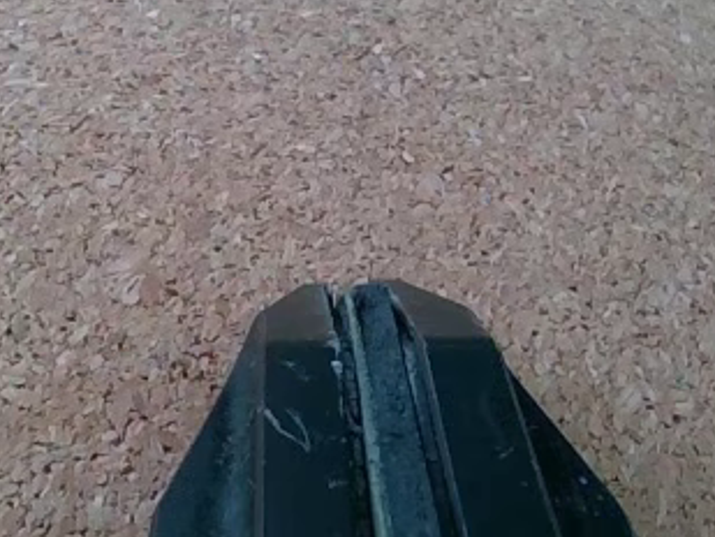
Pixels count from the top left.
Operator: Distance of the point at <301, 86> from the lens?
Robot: The camera is 13.5 cm from the point at <301, 86>.
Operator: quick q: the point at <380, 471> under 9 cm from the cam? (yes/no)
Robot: Yes
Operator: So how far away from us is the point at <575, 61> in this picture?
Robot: 15.0 cm or so.
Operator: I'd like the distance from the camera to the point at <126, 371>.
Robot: Somewhere near 9.9 cm.
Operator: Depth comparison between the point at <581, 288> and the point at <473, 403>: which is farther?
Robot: the point at <581, 288>
